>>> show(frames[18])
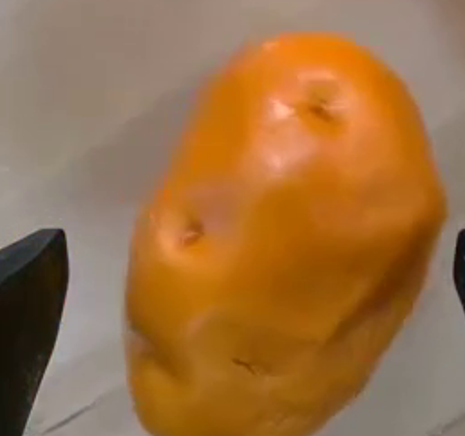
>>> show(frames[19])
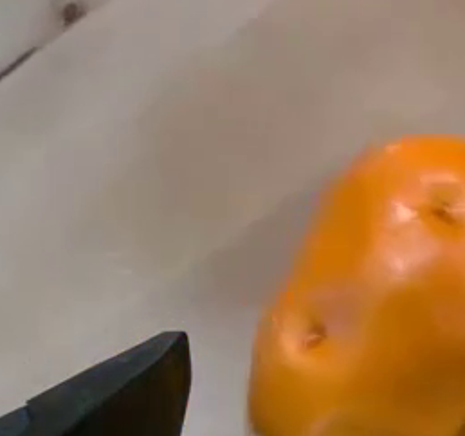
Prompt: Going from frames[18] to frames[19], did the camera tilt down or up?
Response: up

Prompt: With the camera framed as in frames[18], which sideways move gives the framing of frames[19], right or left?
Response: left

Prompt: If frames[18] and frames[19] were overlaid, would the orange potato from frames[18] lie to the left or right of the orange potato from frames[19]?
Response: left

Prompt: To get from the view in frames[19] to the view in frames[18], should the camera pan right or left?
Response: right

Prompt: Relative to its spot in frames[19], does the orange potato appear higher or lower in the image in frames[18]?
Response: higher

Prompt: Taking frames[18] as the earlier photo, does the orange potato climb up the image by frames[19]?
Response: no

